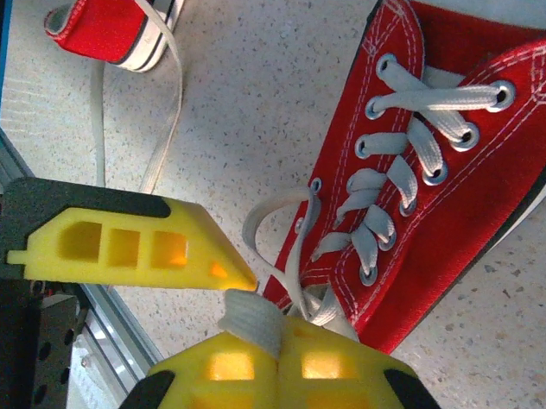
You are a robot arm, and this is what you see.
**Question:** I want to know how far the point at (128,226) is from the point at (527,191). [m] Leave out the unit.
**Answer:** 0.130

**Question:** how far apart the point at (273,318) and the point at (295,116)
[m] Leave out the unit.
**Answer:** 0.150

**Question:** What's the depth of the point at (117,265) in this frame, in m? Leave out the unit.
**Answer:** 0.093

**Question:** I'm checking: the point at (396,336) further than 0.3m from the camera? True or false?
**Answer:** false

**Question:** What depth would a depth sensor at the camera report for the point at (273,318), in m? Leave out the unit.
**Answer:** 0.077

**Question:** The point at (527,191) closer than 0.056m to the lens? True or false?
**Answer:** false

**Question:** The point at (128,226) vs the point at (269,349): how much deeper into the scene is the first, in m? Leave out the unit.
**Answer:** 0.023

